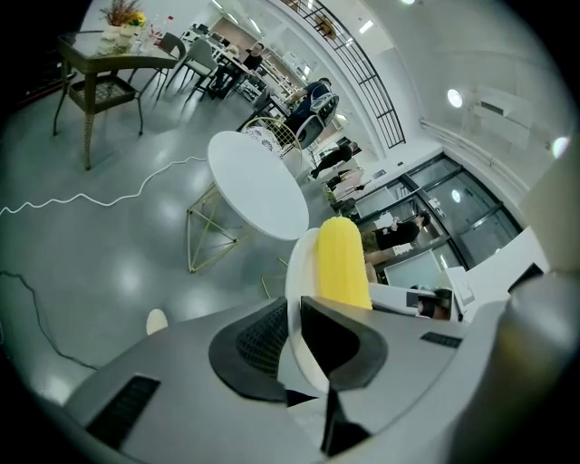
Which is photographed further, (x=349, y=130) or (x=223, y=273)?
(x=349, y=130)

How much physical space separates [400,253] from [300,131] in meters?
3.598

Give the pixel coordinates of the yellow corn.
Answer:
(342, 264)

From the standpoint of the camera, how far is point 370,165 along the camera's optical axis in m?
4.542

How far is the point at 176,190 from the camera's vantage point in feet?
2.558

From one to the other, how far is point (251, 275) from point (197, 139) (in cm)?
146.4

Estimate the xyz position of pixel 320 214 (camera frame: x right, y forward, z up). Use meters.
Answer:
(0.703, 3.286, 0.424)

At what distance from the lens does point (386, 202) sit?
3855 mm

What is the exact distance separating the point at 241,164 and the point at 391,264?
3.938 metres

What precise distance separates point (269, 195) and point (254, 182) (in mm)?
72

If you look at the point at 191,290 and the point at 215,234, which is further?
the point at 215,234

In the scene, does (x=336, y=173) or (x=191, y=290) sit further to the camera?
(x=336, y=173)

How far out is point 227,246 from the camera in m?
0.951

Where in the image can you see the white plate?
[303,271]

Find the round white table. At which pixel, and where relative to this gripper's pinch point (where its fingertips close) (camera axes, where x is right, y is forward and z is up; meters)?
(259,187), offset (-0.116, 0.336, 0.205)

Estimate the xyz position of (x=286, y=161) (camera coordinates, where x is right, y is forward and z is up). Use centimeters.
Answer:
(-10.8, 293.8, 160.5)

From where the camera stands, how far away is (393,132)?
147.72 inches

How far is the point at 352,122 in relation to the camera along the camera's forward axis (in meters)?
4.295

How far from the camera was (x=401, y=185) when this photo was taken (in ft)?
12.351

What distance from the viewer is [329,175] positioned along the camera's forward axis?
4829 mm
